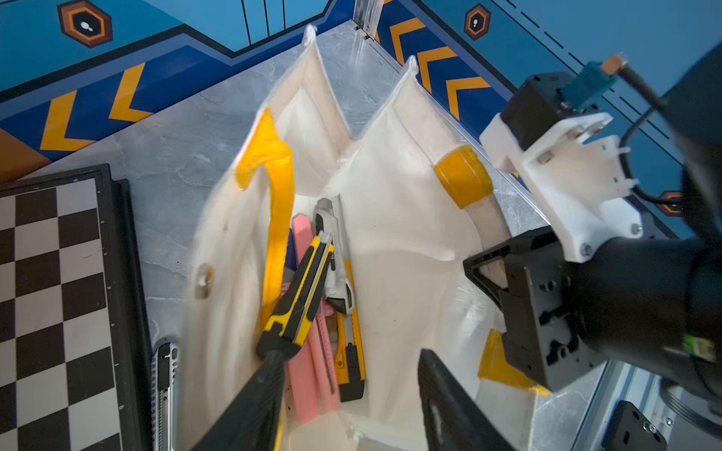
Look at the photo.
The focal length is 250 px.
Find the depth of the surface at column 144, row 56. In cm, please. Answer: 33.2 cm
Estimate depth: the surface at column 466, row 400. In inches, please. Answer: 2.8 in
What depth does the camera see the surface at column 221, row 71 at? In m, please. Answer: 0.423 m
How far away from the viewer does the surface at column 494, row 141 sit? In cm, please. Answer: 16.4 cm
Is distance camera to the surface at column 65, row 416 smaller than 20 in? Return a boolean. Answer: True
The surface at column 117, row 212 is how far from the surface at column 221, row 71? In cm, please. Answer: 26.7 cm
